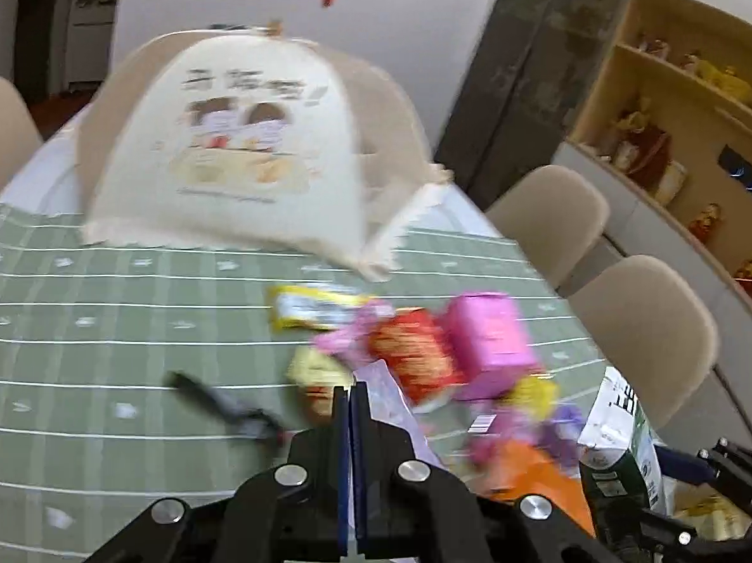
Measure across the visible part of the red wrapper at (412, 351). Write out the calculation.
Actual size: about 8.0 cm
Edge pixels: (393, 317), (437, 394)
Size in the image = sqrt((437 - 393)^2 + (394 - 317)^2) = 89 px
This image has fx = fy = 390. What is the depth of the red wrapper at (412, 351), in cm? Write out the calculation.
Depth = focal length * actual size / size in the image = 390 * 8.0 / 89 = 35.1 cm
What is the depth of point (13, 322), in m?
0.277
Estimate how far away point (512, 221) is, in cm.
119.9
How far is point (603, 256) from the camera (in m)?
1.060
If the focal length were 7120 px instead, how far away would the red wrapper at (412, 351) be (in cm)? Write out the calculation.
Depth = focal length * actual size / size in the image = 7120 * 8.0 / 89 = 640.0 cm
